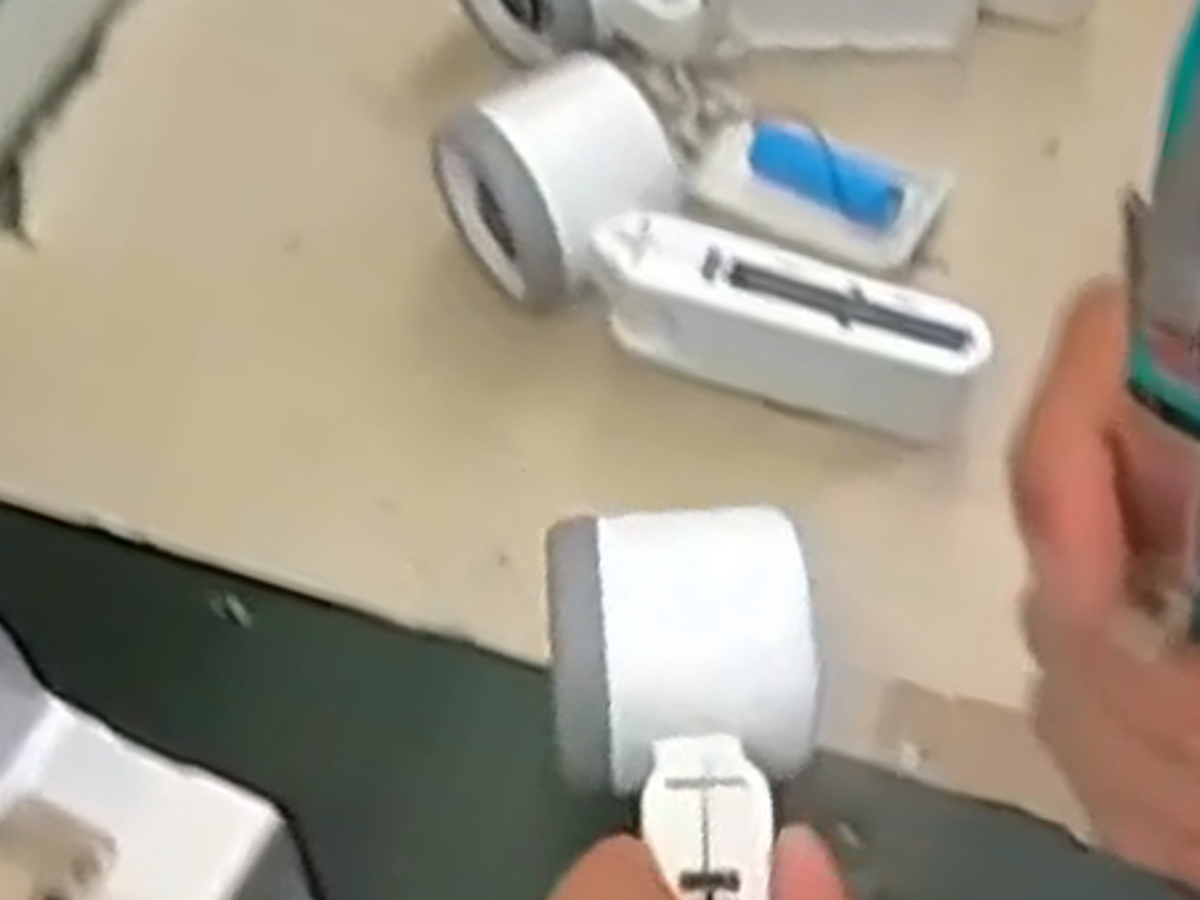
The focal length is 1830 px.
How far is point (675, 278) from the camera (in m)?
0.482
